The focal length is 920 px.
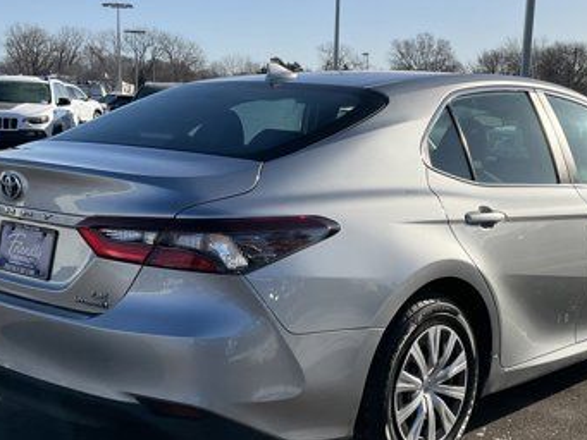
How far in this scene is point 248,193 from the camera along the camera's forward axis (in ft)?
10.2

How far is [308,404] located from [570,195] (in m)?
1.90

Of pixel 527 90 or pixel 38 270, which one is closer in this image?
pixel 38 270

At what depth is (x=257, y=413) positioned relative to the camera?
304cm

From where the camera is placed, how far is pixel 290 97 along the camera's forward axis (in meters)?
4.06

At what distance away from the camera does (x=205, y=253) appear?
9.70 feet

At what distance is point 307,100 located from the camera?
13.0 feet

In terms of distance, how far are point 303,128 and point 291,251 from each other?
0.73 m

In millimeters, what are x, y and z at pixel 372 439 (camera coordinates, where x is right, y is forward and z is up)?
(298, 3422, -829)

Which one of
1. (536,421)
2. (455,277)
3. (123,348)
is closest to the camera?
(123,348)

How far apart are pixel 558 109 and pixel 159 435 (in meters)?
2.71

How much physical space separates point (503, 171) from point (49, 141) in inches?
77.2

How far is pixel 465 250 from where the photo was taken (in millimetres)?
3641

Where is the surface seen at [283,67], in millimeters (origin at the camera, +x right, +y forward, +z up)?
(-46, 4533, 735)

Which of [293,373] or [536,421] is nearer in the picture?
[293,373]

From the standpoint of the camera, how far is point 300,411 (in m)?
3.14

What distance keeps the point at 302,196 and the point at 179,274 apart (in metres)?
0.51

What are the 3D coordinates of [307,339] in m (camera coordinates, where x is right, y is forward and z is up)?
(0.05, 3.09, -0.40)

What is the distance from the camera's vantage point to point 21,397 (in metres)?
3.34

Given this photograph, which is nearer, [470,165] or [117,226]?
[117,226]

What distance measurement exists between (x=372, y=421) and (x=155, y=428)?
2.78 feet

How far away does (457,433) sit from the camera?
3.80m

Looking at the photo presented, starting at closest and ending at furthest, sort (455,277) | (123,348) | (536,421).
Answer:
1. (123,348)
2. (455,277)
3. (536,421)
